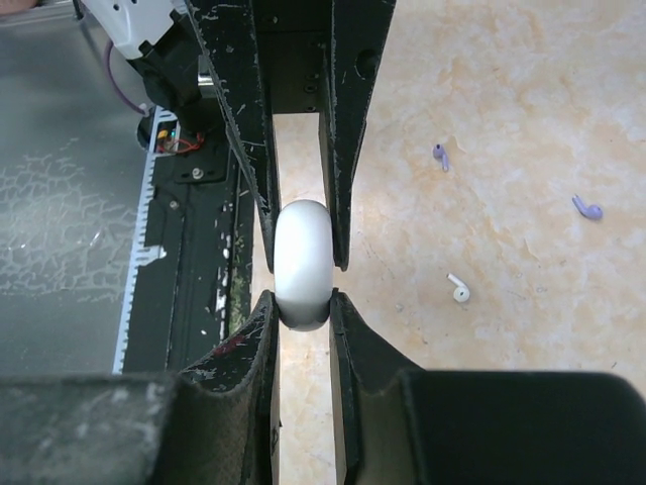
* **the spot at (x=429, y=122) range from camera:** 19.4 inches
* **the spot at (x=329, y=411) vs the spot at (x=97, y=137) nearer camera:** The spot at (x=329, y=411)
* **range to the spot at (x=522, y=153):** 18.1 inches
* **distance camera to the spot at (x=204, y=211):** 19.6 inches
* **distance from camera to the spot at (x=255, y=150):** 5.5 inches
